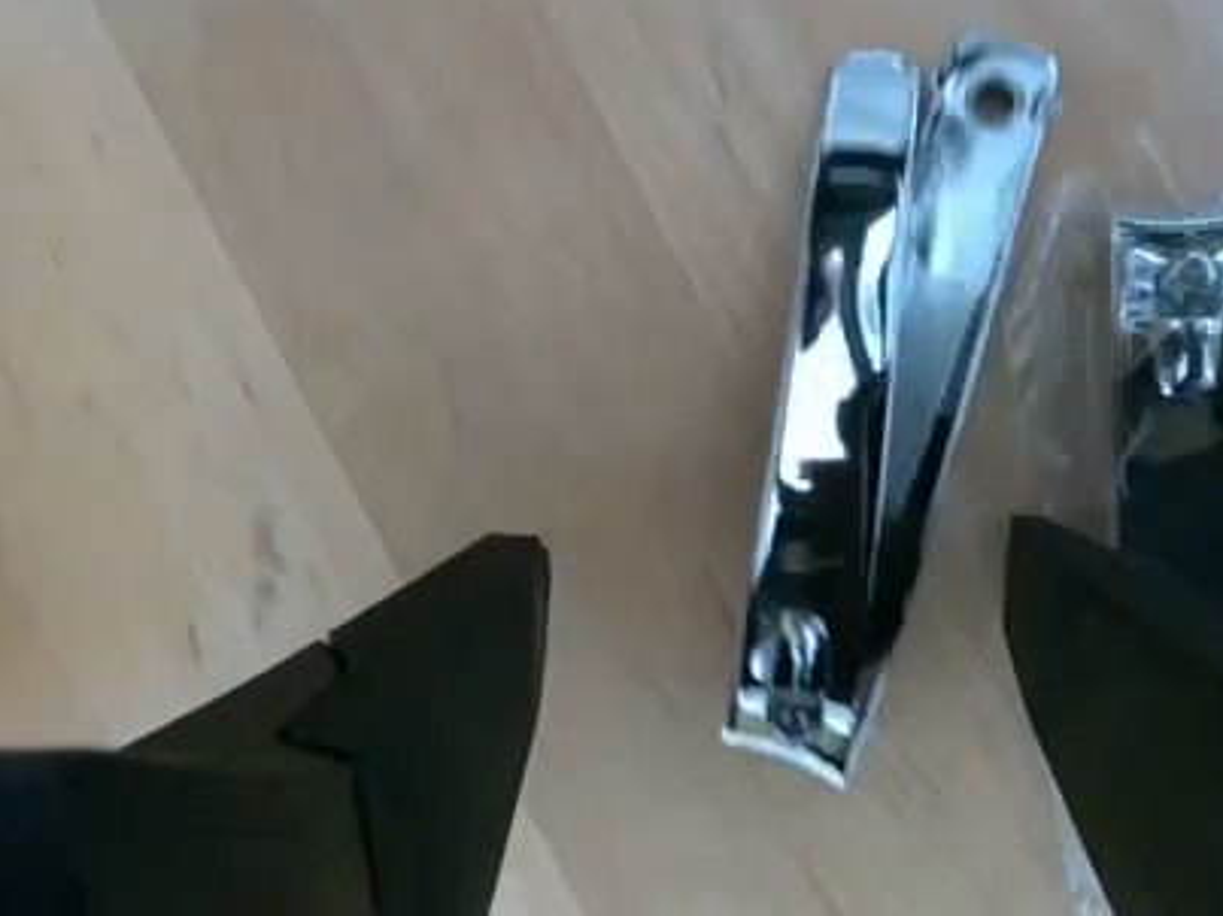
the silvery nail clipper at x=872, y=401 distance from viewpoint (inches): 4.0
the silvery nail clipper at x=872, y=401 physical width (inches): 0.7
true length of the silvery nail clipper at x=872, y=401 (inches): 3.0
